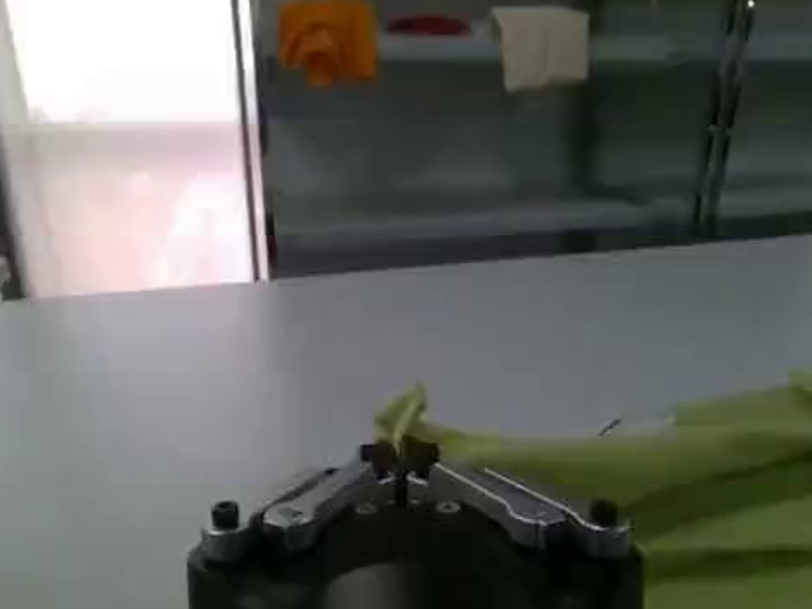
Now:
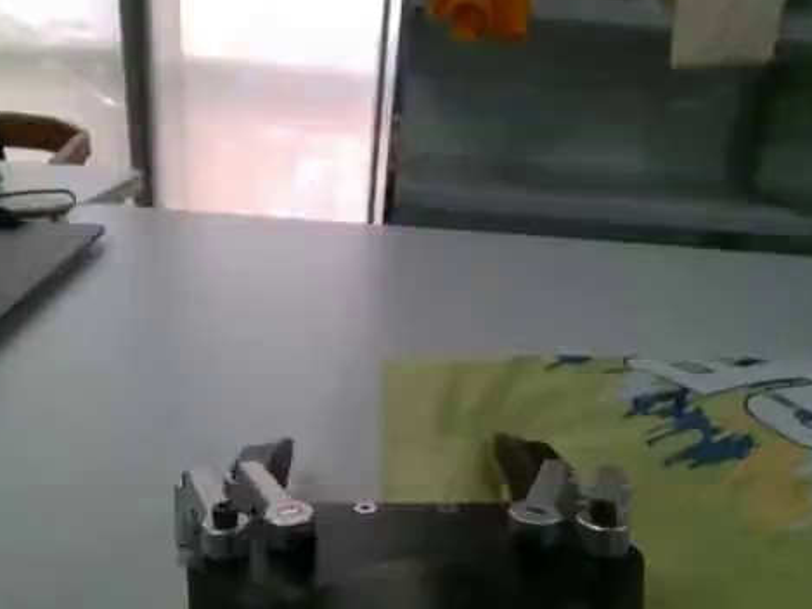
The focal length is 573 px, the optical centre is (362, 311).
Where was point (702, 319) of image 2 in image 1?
[565, 328]
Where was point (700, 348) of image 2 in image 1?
[567, 358]
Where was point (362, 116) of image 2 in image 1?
[232, 163]
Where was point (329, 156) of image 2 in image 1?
[205, 205]
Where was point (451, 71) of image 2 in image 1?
[310, 112]
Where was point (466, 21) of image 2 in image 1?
[318, 68]
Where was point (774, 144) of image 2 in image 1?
[603, 147]
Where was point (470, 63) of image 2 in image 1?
[326, 102]
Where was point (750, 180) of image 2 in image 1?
[588, 179]
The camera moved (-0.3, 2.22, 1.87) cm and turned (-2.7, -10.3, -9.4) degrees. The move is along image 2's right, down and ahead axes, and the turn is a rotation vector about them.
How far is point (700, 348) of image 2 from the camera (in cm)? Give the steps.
Match in image 1: (567, 358)
Lens distortion: small
Without the rotation = (567, 358) rotated by (2.7, 10.3, 9.4) degrees = (681, 378)
Disparity in y = 378 − 348 = 30 px
Pixels from centre = 378 − 311 = 67 px
Depth = (focal length × move down − pixels from centre × move ahead) / disparity = (573 × 2.22 − 67 × 1.87) / 30 = (1272.06 − 125.29) / 30 = 1146.77 / 30 = 38.2 cm
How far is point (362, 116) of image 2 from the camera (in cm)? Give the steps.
Match in image 1: (232, 163)
Lens distortion: small
Without the rotation = (232, 163) rotated by (2.7, 10.3, 9.4) degrees = (363, 126)
Disparity in y = 126 − 116 = 10 px
Pixels from centre = 126 − 311 = -185 px
Depth = (focal length × move down − pixels from centre × move ahead) / disparity = (573 × 2.22 − (-185) × 1.87) / 10 = (1272.06 − (-345.95)) / 10 = 1618.01 / 10 = 161.8 cm
